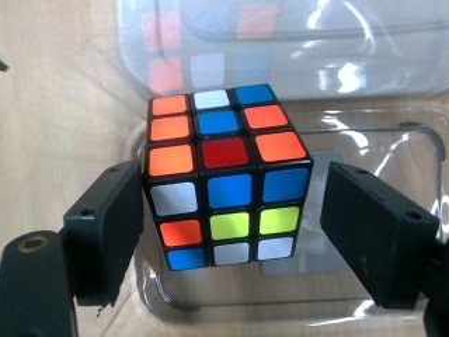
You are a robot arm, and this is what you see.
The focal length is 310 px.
**More than 3 cm wide: is that true of the colour cube?
A: No
B: Yes**
B

**Report the longest visible dimension of the colour cube.
A: 14 cm
B: 7 cm**
B

